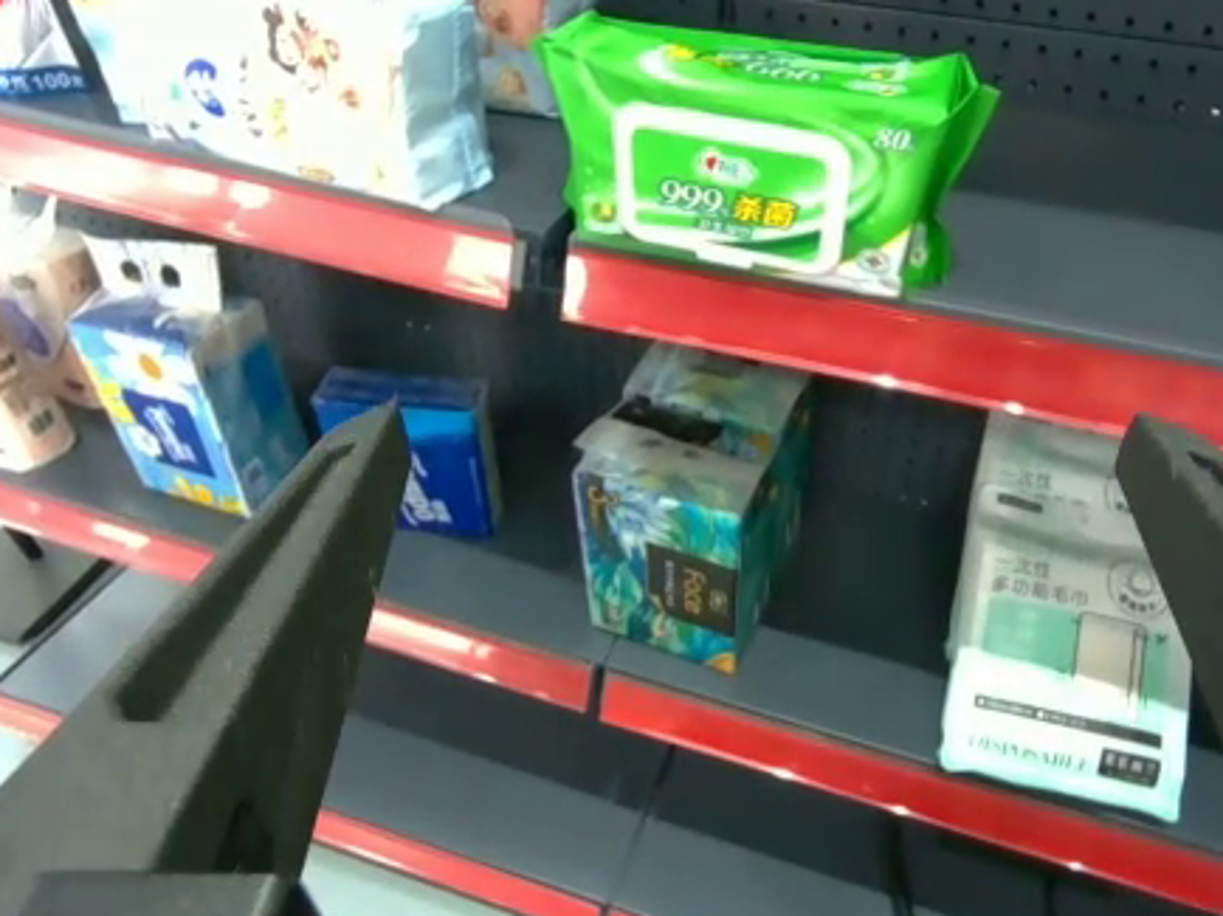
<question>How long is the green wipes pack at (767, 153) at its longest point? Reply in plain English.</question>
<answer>Roughly 183 mm at its longest.</answer>
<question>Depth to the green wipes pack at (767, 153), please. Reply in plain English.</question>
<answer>419 mm, roughly.</answer>
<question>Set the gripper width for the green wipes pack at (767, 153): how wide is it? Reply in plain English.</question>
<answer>Roughly 106 mm.</answer>
